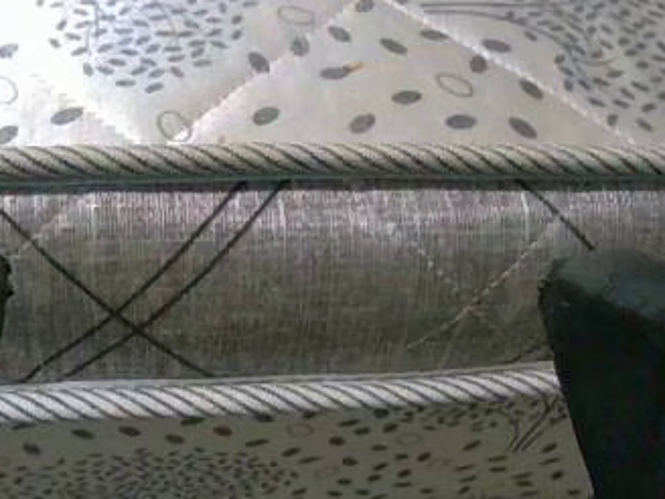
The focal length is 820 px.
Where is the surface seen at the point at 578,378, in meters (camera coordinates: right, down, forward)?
(0.027, 0.014, 0.097)

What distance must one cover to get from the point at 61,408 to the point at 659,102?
0.640 ft

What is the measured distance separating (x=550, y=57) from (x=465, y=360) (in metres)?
0.10

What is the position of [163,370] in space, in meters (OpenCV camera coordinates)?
(-0.047, 0.034, 0.226)

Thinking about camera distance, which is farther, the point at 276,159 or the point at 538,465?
the point at 538,465

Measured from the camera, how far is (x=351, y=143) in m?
0.23

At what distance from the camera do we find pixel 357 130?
228 mm

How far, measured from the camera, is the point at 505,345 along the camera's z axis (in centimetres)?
24.7

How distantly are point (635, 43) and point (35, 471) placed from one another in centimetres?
23.7

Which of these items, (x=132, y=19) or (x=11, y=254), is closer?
(x=11, y=254)

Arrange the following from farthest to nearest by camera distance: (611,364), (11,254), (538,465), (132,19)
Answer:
(538,465) > (132,19) > (11,254) > (611,364)

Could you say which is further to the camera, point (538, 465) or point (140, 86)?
point (538, 465)

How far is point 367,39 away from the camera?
25.2 centimetres

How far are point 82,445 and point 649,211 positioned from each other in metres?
0.18

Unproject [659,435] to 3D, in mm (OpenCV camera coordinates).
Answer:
(29, 17, 81)

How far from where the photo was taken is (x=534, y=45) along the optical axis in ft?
0.87

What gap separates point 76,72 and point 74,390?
0.289 ft

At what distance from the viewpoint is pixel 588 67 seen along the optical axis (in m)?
0.26

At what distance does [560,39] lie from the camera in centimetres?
26.9

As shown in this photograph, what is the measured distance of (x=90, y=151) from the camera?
20.1 cm

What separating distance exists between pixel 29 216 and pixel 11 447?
8.9 centimetres

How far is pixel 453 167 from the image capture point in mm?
222

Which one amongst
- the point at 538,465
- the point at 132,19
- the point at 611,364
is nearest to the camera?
the point at 611,364
